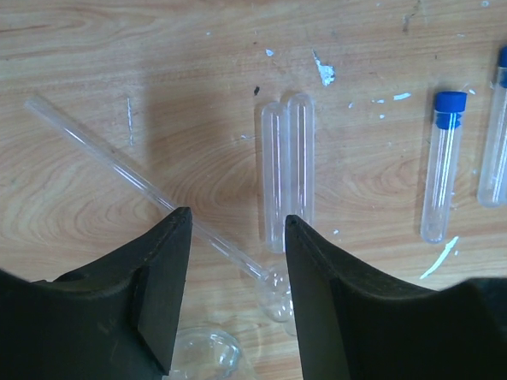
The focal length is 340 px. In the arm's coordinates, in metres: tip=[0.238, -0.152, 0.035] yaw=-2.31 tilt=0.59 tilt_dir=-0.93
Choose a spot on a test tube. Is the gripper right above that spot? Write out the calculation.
Test tube: pixel (449, 103)
Where the gripper would land: (231, 200)
Error right in the image ≈ 0.104 m
Error up in the image ≈ 0.051 m
Image right, in the arm's axes = (cos(yaw), sin(yaw)) = (cos(-2.31), sin(-2.31)) = (-0.674, -0.739)
Image up, in the arm's axes = (-sin(yaw), cos(yaw)) = (0.739, -0.674)
Move = error right · image right + error up · image up = 0.104 · (-0.674, -0.739) + 0.051 · (0.739, -0.674) = (-0.032, -0.111) m
Target = tip + move = (0.238, -0.152) + (-0.032, -0.111) = (0.206, -0.263) m
Length of the move = √((-0.032)² + (-0.111)²) = 0.116 m
Lined up (within 0.02 m)? 0.116 ≥ 0.02, so no
